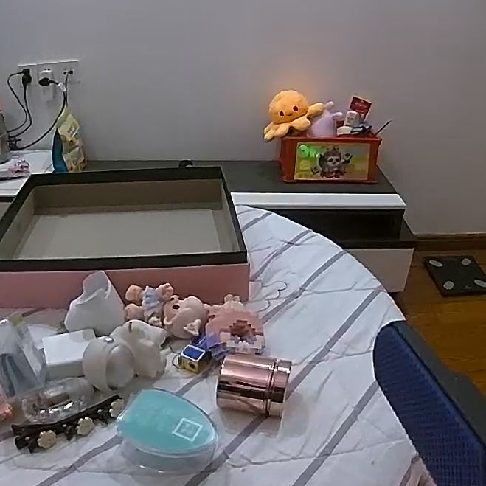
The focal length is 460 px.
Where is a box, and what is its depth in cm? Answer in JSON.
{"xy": [306, 158], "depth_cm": 144.6}
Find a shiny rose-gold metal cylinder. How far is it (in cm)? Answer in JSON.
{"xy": [253, 384], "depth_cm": 31.1}
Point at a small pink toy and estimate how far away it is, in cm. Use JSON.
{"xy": [236, 327], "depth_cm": 38.3}
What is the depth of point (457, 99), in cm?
151.1
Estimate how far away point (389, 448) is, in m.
0.274
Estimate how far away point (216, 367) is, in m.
0.375
